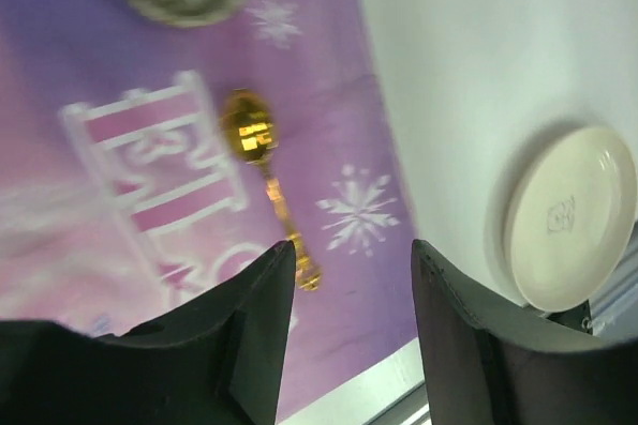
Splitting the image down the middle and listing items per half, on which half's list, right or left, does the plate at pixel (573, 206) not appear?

left

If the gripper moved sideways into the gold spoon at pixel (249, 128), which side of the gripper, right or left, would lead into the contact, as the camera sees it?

left

